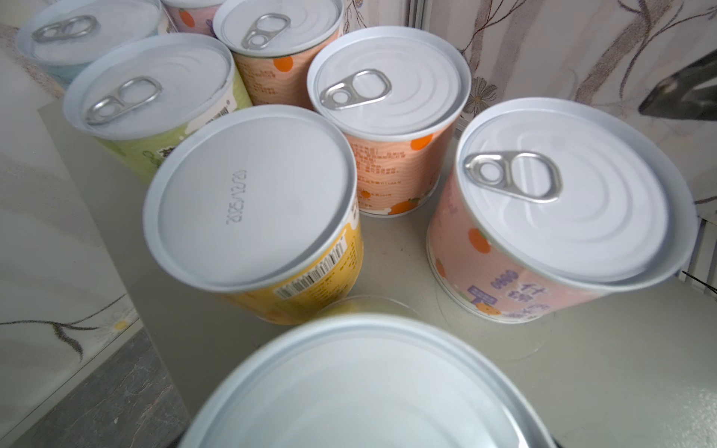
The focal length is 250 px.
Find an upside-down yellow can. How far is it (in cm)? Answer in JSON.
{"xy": [252, 194], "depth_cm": 9.0}
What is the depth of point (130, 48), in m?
0.131
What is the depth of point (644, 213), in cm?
8.2
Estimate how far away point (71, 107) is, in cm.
11.1
